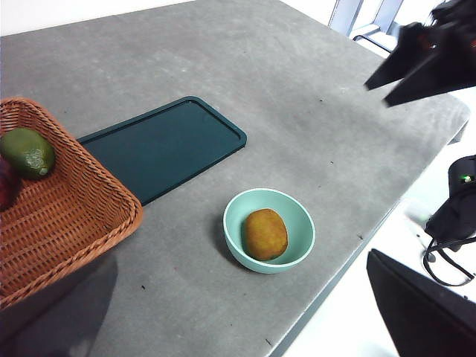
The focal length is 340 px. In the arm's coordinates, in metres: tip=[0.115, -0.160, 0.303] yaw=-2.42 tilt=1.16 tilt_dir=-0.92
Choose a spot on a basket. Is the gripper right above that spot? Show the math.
Basket: pixel (60, 224)
Going straight down, the gripper lands: below the image
Gap right in the image ≈ -0.190 m
Gap up in the image ≈ 0.195 m
Image right, in the arm's axes = (cos(yaw), sin(yaw)) = (cos(-2.42), sin(-2.42)) = (-0.751, -0.661)
Image up, in the arm's axes = (-sin(yaw), cos(yaw)) = (0.661, -0.751)
Move = gap right * image right + gap up * image up = -0.190 * (-0.751, -0.661) + 0.195 * (0.661, -0.751) = (0.272, -0.021) m
New position = tip + move = (0.115, -0.160) + (0.272, -0.021) = (0.387, -0.181) m
Length of the move = sqrt(0.272^2 + (-0.021)^2) = 0.273 m
Lined up (within 0.02 m)? 0.273 >= 0.02, so no
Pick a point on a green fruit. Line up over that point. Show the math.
Green fruit: pixel (27, 152)
Going straight down, the gripper lands: below the image
Gap right in the image ≈ -0.241 m
Gap up in the image ≈ 0.259 m
Image right, in the arm's axes = (cos(yaw), sin(yaw)) = (cos(-2.42), sin(-2.42)) = (-0.751, -0.661)
Image up, in the arm's axes = (-sin(yaw), cos(yaw)) = (0.661, -0.751)
Move = gap right * image right + gap up * image up = -0.241 * (-0.751, -0.661) + 0.259 * (0.661, -0.751) = (0.352, -0.035) m
New position = tip + move = (0.115, -0.160) + (0.352, -0.035) = (0.467, -0.195) m
Length of the move = sqrt(0.352^2 + (-0.035)^2) = 0.354 m
Lined up already (within 0.02 m)? 0.354 >= 0.02, so no
